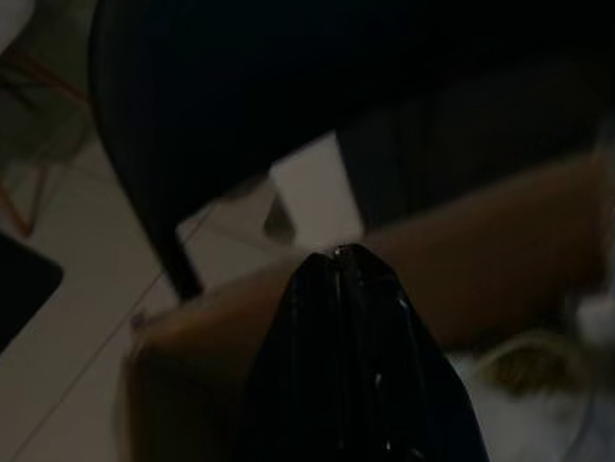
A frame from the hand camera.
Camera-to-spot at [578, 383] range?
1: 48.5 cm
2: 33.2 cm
2
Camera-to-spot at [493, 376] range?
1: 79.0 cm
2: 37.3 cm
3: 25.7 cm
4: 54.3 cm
2
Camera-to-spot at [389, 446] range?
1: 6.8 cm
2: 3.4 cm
1
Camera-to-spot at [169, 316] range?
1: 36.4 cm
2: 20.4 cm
1
